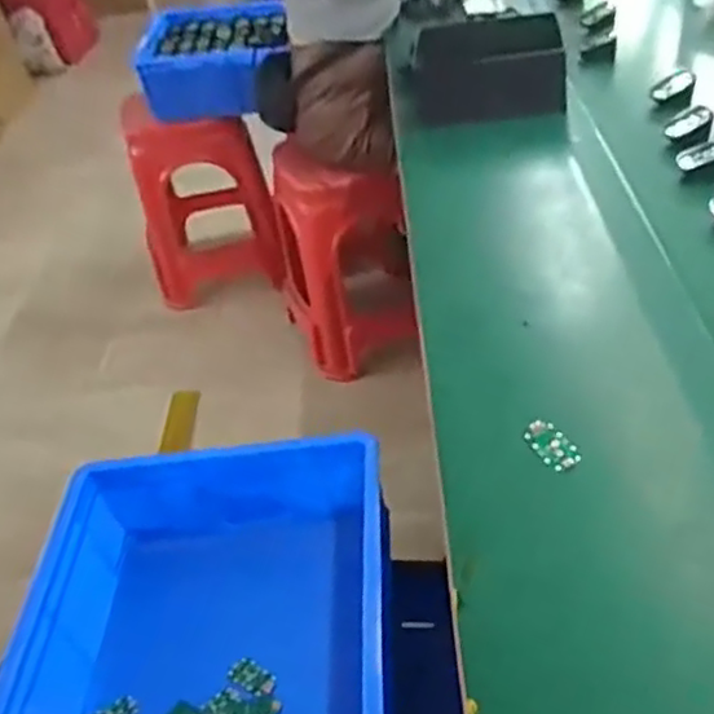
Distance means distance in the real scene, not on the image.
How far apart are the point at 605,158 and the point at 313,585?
2.378ft

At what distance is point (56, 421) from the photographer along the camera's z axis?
197.7 cm

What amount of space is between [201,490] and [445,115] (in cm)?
73.5

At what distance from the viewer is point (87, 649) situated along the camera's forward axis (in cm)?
94.2

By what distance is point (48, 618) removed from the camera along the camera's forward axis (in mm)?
880

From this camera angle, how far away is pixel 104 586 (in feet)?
3.26

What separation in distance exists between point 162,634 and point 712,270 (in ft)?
2.68

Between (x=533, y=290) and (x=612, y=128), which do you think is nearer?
(x=533, y=290)

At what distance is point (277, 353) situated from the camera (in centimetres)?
216.3

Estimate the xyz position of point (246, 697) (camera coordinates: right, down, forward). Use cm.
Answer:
(-13.0, 40.9, 88.1)

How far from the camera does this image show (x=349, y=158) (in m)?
1.77

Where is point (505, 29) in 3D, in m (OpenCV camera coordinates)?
(0.249, -0.507, 1.311)

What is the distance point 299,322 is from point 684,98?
1228 mm

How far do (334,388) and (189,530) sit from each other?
96.7 cm

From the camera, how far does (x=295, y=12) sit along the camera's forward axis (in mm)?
1662

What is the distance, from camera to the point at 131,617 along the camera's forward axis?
3.256ft

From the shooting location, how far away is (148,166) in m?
2.30

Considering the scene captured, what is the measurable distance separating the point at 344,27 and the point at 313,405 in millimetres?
831

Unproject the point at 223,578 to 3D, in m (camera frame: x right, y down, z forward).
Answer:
(-0.174, 0.303, 1.024)

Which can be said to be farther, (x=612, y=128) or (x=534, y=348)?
(x=612, y=128)
